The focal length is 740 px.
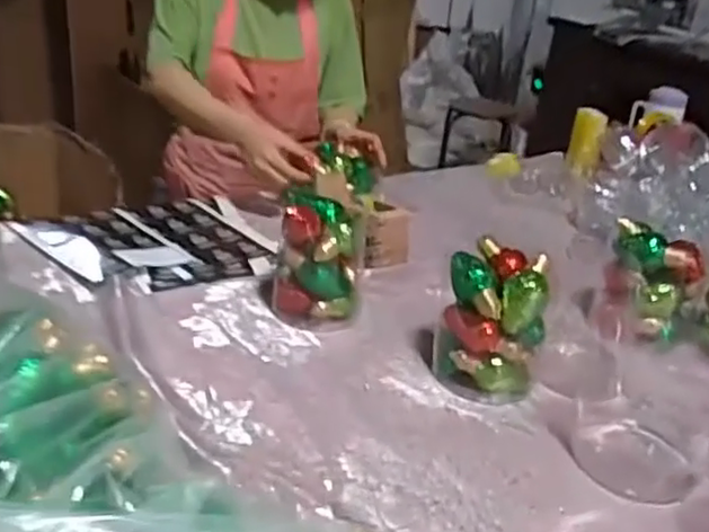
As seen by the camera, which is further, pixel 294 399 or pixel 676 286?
pixel 676 286

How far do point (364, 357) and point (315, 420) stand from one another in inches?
5.75

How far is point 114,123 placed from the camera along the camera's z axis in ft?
8.087

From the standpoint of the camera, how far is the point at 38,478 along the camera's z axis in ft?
1.806

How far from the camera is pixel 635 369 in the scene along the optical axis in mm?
972

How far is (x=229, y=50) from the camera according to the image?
1.474 m

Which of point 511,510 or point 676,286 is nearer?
point 511,510

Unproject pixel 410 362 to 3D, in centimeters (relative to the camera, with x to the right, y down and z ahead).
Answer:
(7.1, 12.3, 94.4)

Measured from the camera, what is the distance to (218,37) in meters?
1.469

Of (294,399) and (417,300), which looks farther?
(417,300)

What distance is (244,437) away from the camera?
78.0cm

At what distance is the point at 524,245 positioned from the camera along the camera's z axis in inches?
52.25

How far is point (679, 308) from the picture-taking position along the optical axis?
103.3 centimetres

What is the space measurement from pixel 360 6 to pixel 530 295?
1.791 m

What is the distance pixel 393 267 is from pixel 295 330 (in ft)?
0.801

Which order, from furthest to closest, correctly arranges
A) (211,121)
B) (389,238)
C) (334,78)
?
(334,78)
(211,121)
(389,238)

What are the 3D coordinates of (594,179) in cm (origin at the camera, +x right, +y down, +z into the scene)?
(51.2, -18.4, 159.9)

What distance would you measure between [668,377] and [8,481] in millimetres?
798

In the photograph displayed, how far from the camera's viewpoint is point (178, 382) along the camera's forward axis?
0.847m

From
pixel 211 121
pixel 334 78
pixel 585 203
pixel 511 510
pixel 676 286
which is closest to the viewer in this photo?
pixel 511 510

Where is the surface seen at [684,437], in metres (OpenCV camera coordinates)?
(0.364, 0.190, 0.831)

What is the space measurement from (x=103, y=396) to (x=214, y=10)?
1.069 m

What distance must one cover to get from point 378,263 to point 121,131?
1.626 meters
